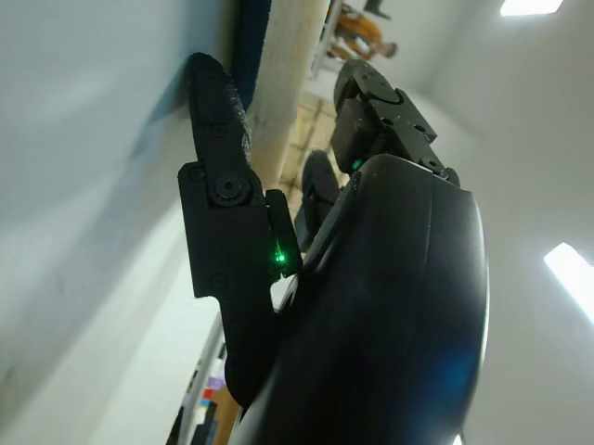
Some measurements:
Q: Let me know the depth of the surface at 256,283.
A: 7.2 centimeters
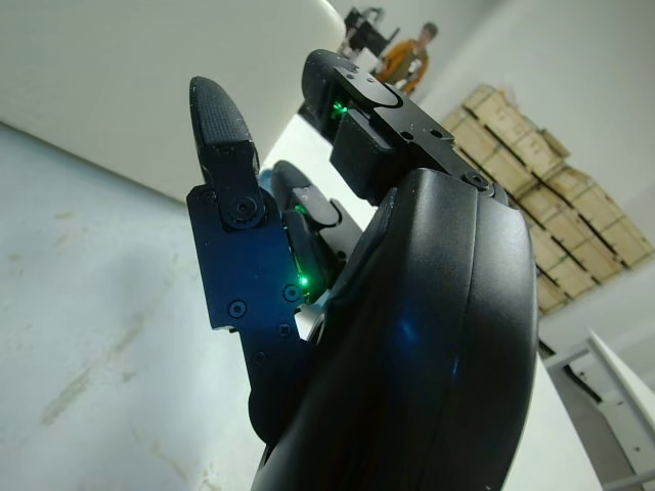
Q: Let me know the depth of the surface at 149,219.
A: 20.5 centimeters
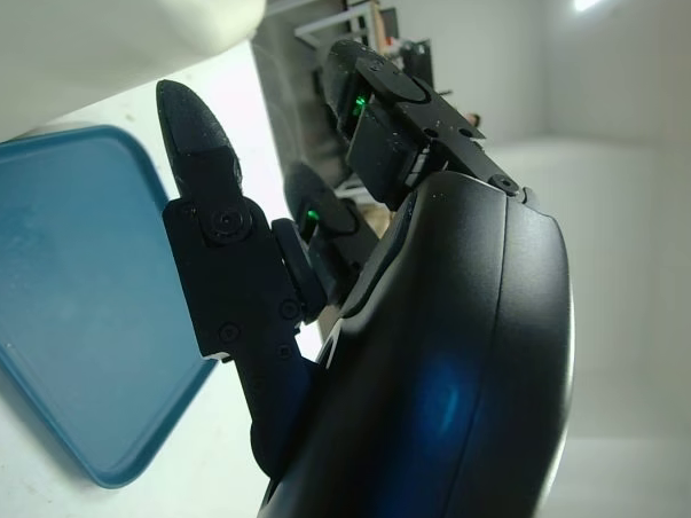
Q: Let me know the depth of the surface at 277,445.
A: 6.7 centimeters
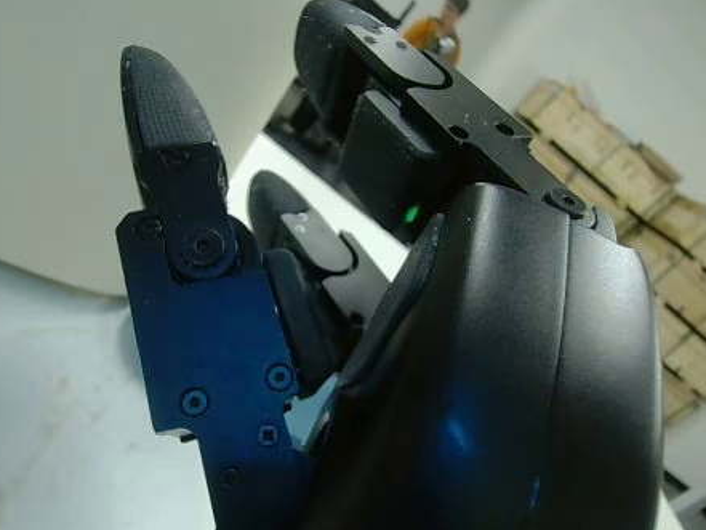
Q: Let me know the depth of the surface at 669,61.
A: 311.4 centimeters
